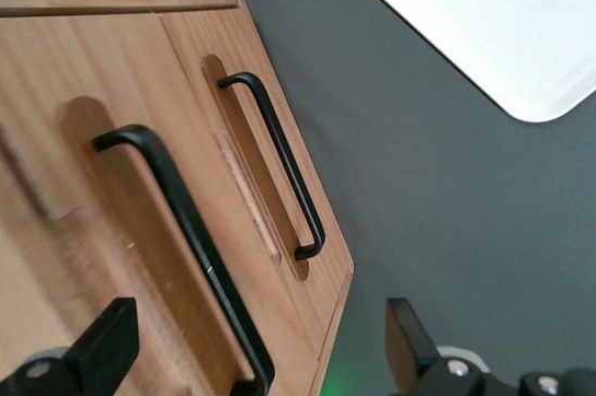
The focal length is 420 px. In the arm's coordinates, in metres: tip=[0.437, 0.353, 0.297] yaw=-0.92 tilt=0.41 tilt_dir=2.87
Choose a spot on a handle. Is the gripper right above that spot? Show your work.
Handle: pixel (250, 391)
Going straight down, the gripper lands at: (374, 106)
Error right in the image ~ -0.027 m
Error up in the image ~ -0.104 m
Image right, in the arm's axes = (cos(yaw), sin(yaw)) = (cos(-0.92), sin(-0.92)) = (0.606, -0.796)
Image up, in the arm's axes = (-sin(yaw), cos(yaw)) = (0.796, 0.606)
Move = error right * image right + error up * image up = -0.027 * (0.606, -0.796) + (-0.104) * (0.796, 0.606) = (-0.099, -0.042) m
Target = tip + move = (0.437, 0.353) + (-0.099, -0.042) = (0.338, 0.311) m
Length of the move = sqrt((-0.099)**2 + (-0.042)**2) = 0.108 m
Lined up (within 0.02 m)? 0.108 >= 0.02, so no
